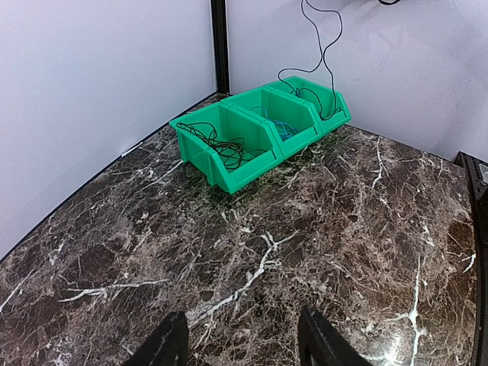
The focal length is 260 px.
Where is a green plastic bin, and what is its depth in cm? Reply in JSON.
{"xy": [231, 123], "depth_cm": 50.7}
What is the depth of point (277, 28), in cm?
60.1
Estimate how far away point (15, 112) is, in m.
0.315
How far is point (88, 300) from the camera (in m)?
0.290
